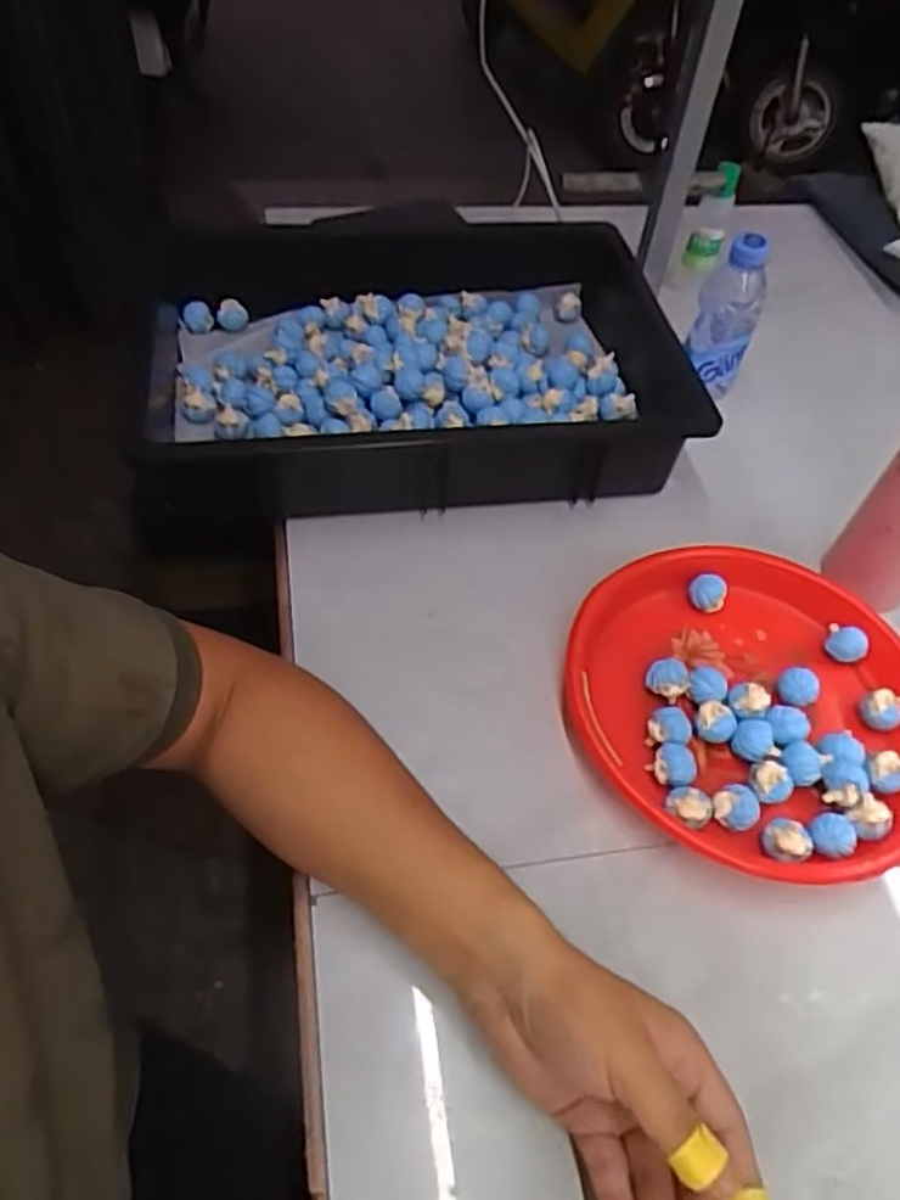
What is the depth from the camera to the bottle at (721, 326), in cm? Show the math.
Edge pixels: (762, 234), (711, 396)
Real size parallel to the image plane ≈ 15.6 cm
Size in pixels = √((762 - 711)² + (396 - 234)²) = 170 px
Focal length ≈ 790 px
Depth = focal length × real size / size in pixels = 790 × 15.6 / 170 = 72.5 cm
